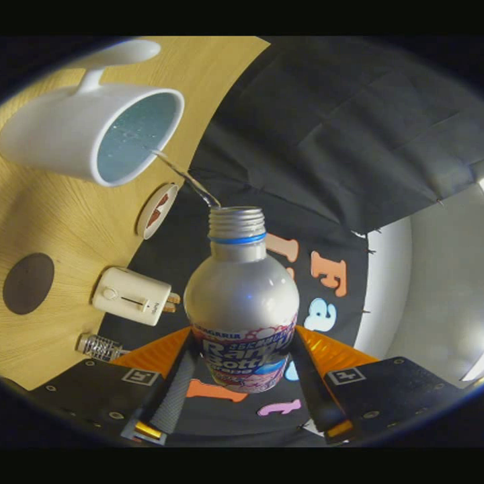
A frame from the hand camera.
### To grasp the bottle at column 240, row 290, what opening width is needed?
6.2 cm.

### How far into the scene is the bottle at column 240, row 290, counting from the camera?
10.3 cm.

